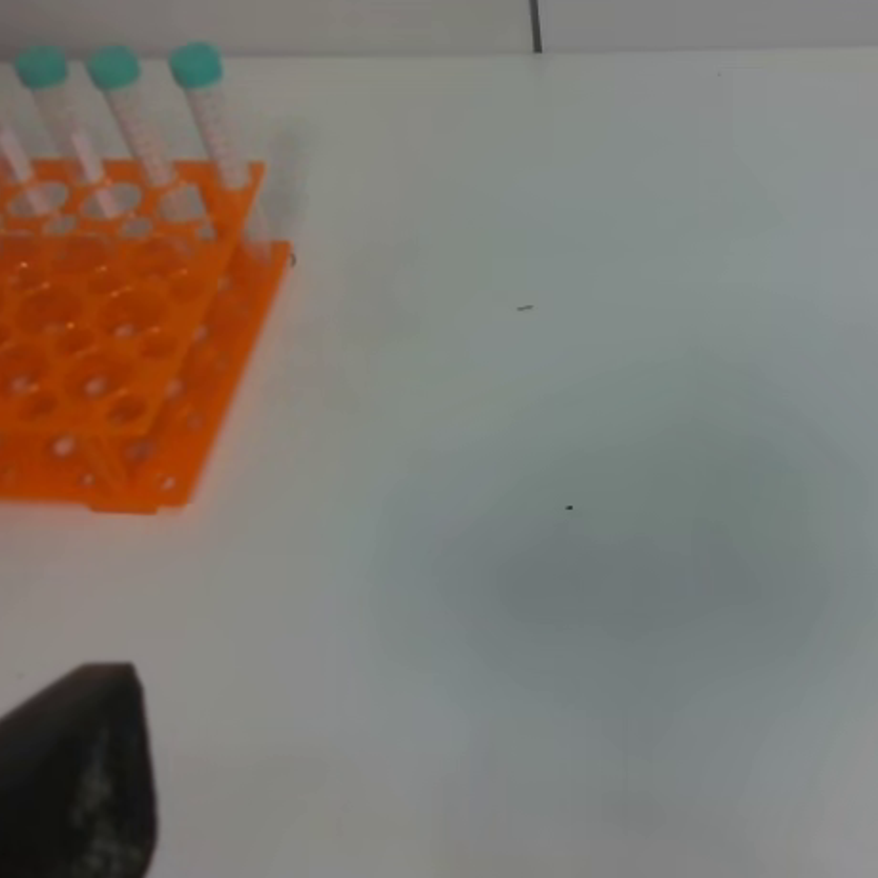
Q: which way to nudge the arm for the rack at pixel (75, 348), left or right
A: It's left for the rack at pixel (75, 348).
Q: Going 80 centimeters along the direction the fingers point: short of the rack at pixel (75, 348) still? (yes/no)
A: no
